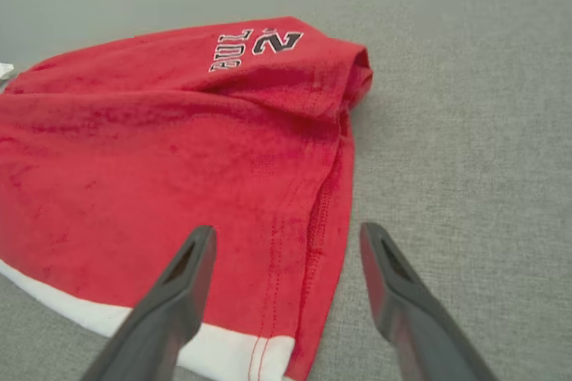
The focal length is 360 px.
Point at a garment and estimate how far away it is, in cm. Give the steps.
Location: (162, 133)
Edges: (88, 328), (213, 26)
Span in pixels = √((213 − 88)² + (328 − 26)²) = 327 px
Physical span ≈ 20.7 cm
Distance = focal length × physical span ÷ span in pixels = 360 × 20.7 ÷ 327 = 22.8 cm
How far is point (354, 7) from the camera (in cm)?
33.0
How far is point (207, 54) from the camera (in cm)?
23.2
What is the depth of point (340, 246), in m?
0.18
